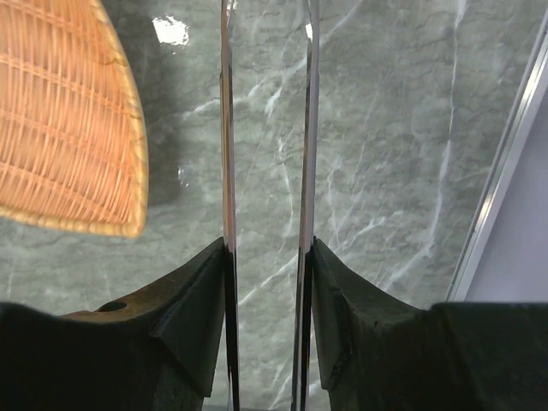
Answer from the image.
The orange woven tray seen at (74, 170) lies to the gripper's left.
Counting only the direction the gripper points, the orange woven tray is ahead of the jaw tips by ninety-nine millimetres.
